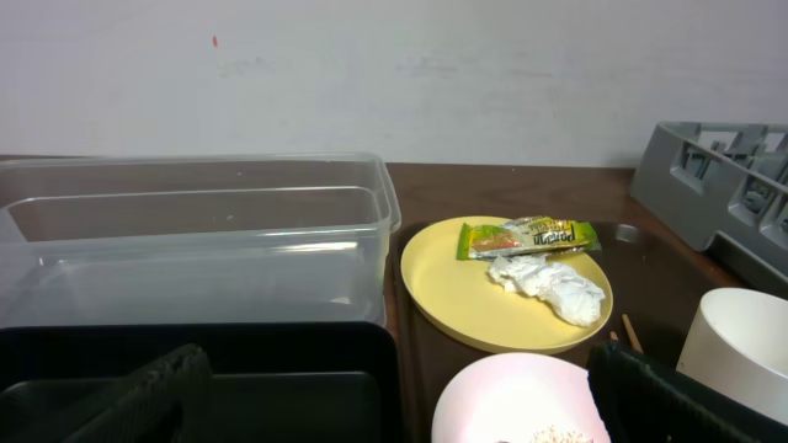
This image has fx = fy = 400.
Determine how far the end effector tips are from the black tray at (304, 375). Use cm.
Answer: roughly 20.9 centimetres
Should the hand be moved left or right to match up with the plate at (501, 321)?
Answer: right
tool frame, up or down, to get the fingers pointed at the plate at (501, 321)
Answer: down
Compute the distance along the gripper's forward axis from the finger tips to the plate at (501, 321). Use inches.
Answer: roughly 7.5 inches
